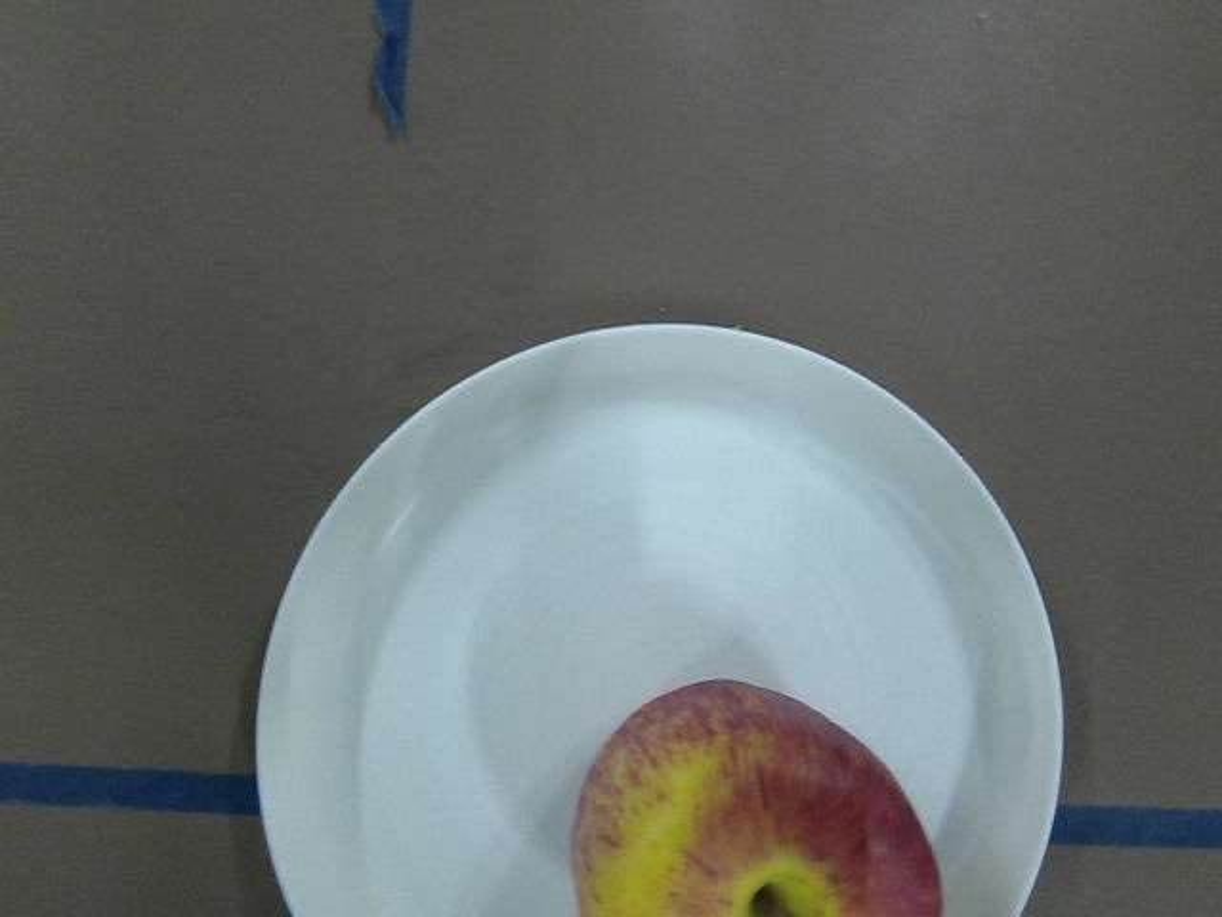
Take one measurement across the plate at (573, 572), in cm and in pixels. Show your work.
True size ≈ 17.9 cm
Opposite edges: (277, 620), (1047, 620)
Apparent size = 1047 - 277 = 770 px
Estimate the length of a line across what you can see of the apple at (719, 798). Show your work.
True size ≈ 7.1 cm
Opposite edges: (581, 798), (905, 798)
Apparent size = 905 - 581 = 324 px
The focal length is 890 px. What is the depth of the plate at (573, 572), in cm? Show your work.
Depth = focal length · true size / apparent size = 890 · 17.9 / 770 = 20.7 cm
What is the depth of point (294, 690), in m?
0.202
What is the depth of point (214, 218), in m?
0.226
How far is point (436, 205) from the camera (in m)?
0.229
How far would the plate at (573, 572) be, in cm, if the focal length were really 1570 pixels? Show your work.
Depth = focal length · true size / apparent size = 1570 · 17.9 / 770 = 36.5 cm
